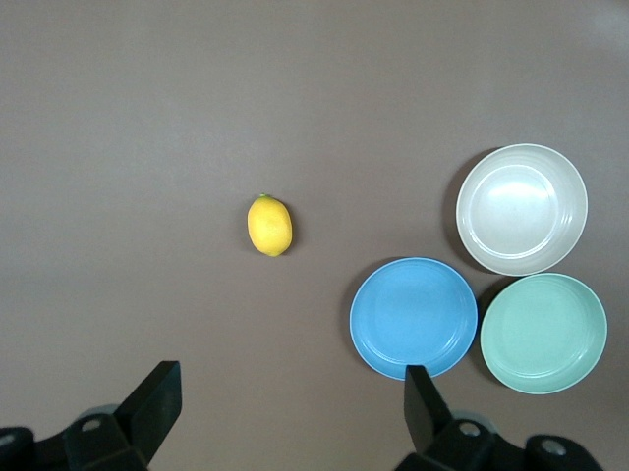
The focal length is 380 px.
The gripper is lined up with the lemon seen at [269, 225] once it moves 5.6 cm to the left and 5.0 cm up.
Along the gripper's pointing direction, the lemon seen at [269, 225] lies ahead of the fingertips by 36.8 cm.
